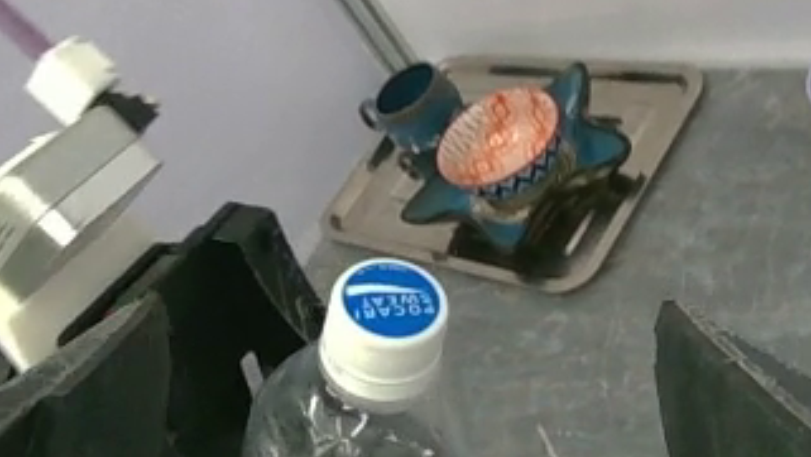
The separation between the fingertips and the white cap seen at (382, 337) measures 0.090 m.
